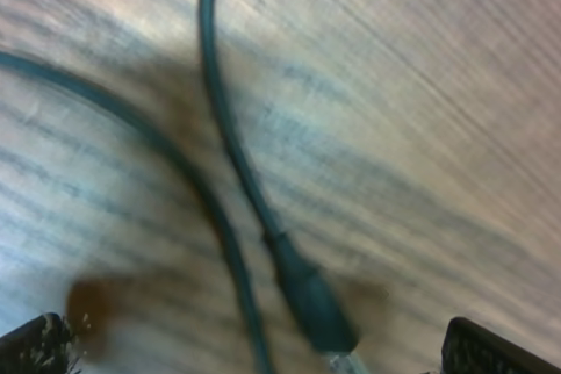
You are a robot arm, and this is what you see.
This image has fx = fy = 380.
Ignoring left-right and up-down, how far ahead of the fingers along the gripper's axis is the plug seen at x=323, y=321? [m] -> 0.017
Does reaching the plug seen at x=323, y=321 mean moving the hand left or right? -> right
